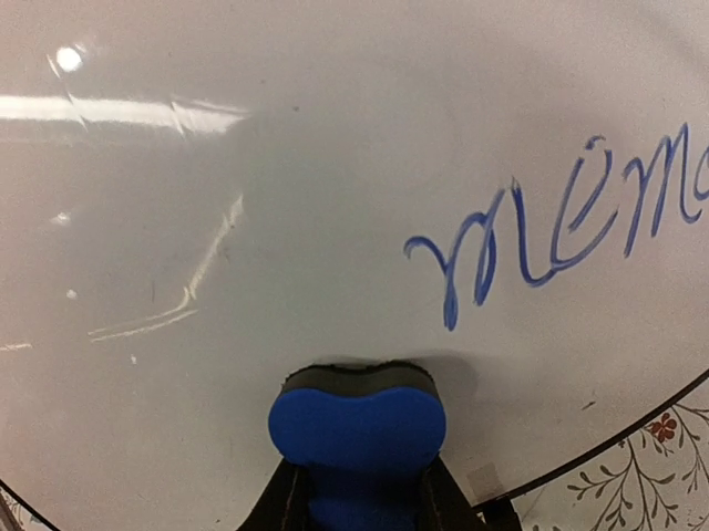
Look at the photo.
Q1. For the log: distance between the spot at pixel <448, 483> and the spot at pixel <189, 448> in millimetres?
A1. 73

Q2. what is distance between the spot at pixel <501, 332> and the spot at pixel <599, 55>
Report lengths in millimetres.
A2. 71

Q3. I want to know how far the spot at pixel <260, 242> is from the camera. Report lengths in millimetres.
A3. 77

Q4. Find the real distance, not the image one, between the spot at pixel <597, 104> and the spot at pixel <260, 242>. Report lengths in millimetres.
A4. 82

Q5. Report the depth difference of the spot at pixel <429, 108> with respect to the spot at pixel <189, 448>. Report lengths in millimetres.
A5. -26

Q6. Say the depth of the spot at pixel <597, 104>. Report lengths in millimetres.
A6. 69

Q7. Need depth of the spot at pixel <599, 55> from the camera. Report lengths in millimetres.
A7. 65

